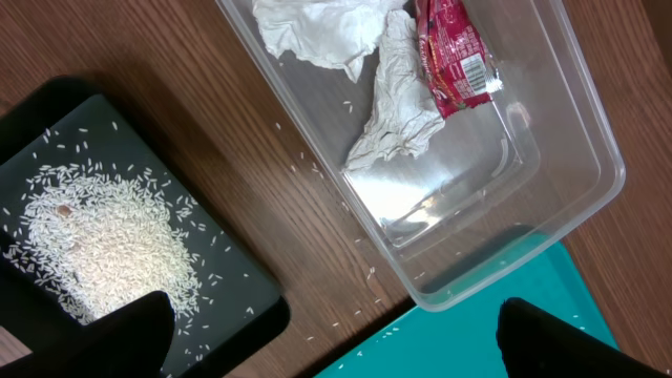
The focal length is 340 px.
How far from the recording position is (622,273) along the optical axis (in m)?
0.398

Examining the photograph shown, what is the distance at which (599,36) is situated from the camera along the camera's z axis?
339 millimetres

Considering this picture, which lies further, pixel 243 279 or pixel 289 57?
pixel 243 279

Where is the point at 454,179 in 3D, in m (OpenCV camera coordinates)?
(0.117, -0.011, 0.342)

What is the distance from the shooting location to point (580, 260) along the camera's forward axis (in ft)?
1.267

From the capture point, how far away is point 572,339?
0.069 meters

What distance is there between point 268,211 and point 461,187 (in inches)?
7.62

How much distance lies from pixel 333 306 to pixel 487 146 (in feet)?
0.738

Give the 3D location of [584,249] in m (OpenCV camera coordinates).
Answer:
(0.281, 0.067, 0.384)

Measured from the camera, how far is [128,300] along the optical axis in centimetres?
31.7

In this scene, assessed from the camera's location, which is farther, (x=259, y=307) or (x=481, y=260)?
(x=481, y=260)

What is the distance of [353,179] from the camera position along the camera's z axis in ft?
1.061

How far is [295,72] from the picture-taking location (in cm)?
29.9

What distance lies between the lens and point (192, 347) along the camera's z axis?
0.337 metres

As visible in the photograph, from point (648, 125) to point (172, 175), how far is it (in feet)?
1.610

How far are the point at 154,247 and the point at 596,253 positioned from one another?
18.58 inches

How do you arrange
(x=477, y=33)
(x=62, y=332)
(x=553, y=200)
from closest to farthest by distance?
(x=477, y=33)
(x=62, y=332)
(x=553, y=200)

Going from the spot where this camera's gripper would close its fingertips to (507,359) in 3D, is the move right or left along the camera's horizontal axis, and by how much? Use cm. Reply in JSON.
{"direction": "right", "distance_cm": 4.7}

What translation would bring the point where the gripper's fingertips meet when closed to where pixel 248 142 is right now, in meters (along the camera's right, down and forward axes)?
(-0.080, -0.077, 0.215)

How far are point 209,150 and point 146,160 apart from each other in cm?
5.4

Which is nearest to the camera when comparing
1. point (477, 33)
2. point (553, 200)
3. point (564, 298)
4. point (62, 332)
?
point (477, 33)

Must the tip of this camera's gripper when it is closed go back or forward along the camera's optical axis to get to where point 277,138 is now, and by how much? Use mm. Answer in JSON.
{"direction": "forward", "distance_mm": 218}

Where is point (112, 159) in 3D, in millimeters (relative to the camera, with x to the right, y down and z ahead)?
(-194, -27, 293)

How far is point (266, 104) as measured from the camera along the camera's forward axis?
1.005 feet

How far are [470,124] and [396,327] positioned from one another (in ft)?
0.731

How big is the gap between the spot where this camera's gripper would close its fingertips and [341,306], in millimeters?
273
